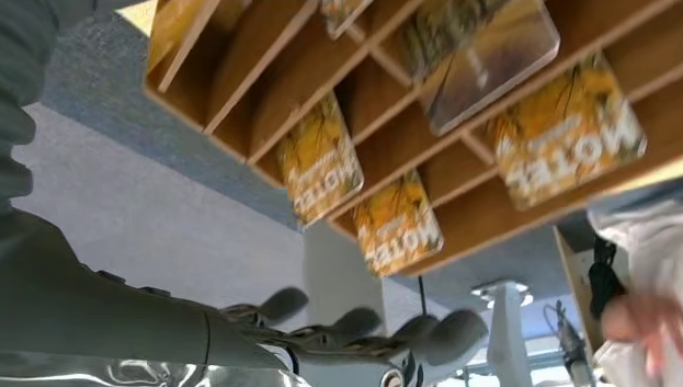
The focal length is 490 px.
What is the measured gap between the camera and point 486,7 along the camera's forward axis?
171 millimetres

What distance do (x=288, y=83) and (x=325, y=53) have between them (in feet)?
0.090

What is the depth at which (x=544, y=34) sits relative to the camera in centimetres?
15.7

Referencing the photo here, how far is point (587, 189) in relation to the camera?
0.202m

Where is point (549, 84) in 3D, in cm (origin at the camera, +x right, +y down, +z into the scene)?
(8.4, -4.4, 19.5)

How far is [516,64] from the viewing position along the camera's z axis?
0.539 ft

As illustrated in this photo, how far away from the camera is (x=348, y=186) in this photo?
22.2 cm

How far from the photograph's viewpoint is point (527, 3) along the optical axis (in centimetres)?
16.0

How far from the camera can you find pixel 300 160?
0.244 meters

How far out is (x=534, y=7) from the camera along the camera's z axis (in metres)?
0.159

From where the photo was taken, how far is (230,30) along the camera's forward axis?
0.823ft

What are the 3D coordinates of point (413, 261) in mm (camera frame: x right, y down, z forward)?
(38, 36, 256)

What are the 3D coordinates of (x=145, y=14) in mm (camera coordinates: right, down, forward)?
(-111, -102, 287)

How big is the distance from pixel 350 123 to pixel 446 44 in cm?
6.3
